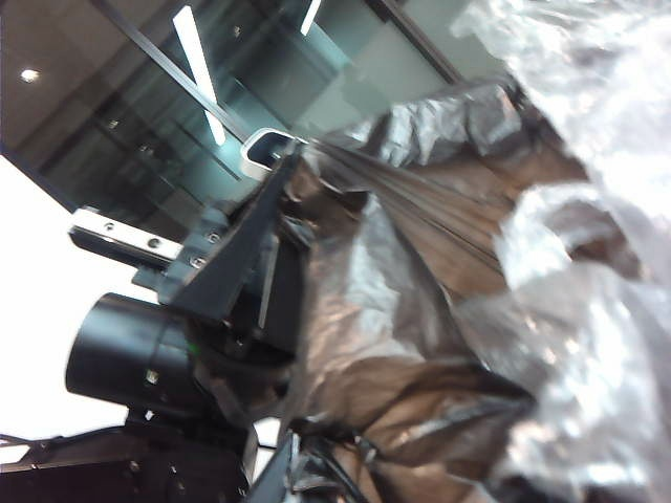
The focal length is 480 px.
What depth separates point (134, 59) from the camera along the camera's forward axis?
3.216 m

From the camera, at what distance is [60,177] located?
10.765ft

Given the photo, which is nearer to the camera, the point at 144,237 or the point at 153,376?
the point at 144,237

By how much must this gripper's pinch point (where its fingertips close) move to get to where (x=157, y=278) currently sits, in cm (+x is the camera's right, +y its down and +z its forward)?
(-7.1, -2.5, 11.1)

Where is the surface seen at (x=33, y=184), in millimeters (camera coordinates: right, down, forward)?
(-545, -115, 846)

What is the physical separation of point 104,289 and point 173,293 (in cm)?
76.6

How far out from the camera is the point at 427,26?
2.678 meters

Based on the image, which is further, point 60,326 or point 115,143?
point 115,143

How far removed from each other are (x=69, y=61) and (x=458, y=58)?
2.394 metres

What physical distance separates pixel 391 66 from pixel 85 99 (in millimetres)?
2082

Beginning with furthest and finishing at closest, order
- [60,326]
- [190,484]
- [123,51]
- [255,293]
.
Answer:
[123,51] > [60,326] > [190,484] > [255,293]

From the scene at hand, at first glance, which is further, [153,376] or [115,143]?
[115,143]

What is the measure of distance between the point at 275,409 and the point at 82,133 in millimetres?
3587

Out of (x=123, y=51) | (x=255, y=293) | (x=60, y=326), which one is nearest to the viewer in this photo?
(x=255, y=293)

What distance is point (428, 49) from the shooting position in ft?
8.806

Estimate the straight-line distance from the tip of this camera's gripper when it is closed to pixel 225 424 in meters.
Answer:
0.204

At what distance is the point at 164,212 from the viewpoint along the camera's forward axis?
3380 millimetres

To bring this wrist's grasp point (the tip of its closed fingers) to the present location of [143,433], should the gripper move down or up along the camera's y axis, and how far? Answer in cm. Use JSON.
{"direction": "down", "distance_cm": 6.8}

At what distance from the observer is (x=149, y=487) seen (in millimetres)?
262

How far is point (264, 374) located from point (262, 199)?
93mm

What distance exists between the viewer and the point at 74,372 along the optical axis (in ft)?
0.868

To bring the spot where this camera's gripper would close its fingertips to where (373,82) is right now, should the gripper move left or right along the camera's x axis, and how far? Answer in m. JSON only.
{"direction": "right", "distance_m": 0.192}

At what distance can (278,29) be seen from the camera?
10.856ft

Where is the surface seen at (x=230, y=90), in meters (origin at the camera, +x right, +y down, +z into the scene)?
(-0.771, -1.104, 3.312)

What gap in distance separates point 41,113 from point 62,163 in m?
0.342

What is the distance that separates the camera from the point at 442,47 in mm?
2701

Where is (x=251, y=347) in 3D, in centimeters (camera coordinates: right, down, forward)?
(-4.0, 4.3, 21.0)
